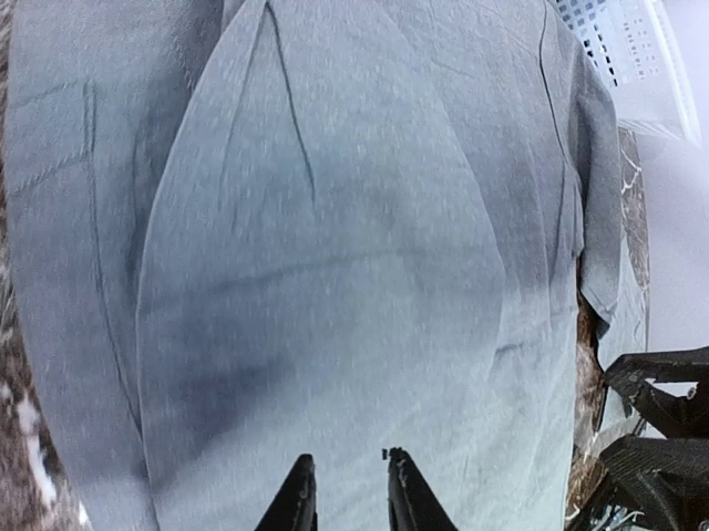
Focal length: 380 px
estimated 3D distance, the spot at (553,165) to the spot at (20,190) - 29.9 centimeters
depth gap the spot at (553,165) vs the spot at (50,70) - 15.8 centimeters
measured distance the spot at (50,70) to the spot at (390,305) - 15.3 centimeters
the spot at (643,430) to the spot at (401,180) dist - 66.9 centimeters
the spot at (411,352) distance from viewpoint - 15.8 centimeters
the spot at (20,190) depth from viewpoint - 8.2 centimeters
